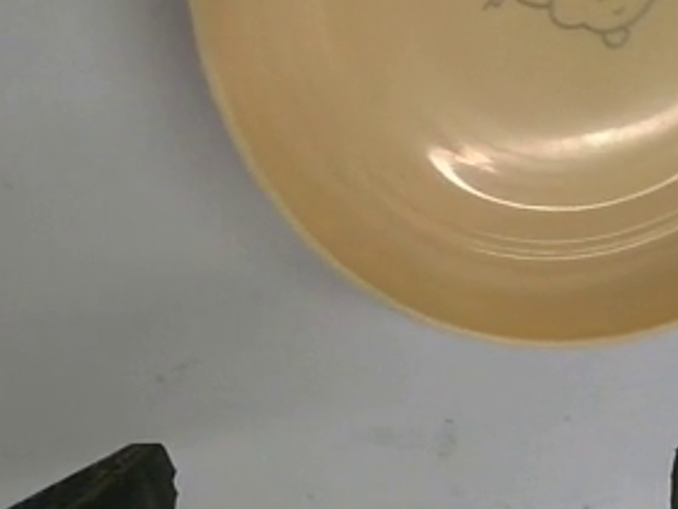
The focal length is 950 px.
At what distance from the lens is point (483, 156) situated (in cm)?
25.2

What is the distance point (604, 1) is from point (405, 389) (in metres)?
0.132

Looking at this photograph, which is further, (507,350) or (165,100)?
(507,350)

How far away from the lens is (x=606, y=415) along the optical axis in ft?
1.033

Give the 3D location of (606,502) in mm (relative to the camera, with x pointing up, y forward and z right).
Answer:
(-91, 333, 98)

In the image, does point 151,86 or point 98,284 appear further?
point 98,284

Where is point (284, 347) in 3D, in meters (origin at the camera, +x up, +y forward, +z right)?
(-0.029, 0.292, -0.016)

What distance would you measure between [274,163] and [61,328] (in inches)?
3.82

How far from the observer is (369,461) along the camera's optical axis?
0.315 metres

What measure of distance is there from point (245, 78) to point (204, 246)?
0.070 metres

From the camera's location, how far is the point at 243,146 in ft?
0.717

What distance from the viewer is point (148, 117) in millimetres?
258

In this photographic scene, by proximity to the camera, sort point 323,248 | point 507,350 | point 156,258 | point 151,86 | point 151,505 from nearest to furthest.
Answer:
point 151,505
point 323,248
point 151,86
point 156,258
point 507,350

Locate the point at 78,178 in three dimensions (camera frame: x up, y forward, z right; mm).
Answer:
(19, 264, -68)

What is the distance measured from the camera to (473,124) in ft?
0.816

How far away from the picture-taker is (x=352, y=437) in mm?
310

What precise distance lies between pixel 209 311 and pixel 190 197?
0.036 meters

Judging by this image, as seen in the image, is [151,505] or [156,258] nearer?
[151,505]

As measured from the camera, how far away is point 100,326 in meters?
0.284

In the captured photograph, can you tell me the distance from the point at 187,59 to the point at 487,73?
0.076m

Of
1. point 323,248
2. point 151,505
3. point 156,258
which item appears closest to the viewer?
point 151,505

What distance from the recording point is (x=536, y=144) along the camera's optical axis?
25.3 centimetres

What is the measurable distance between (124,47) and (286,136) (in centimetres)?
5.2
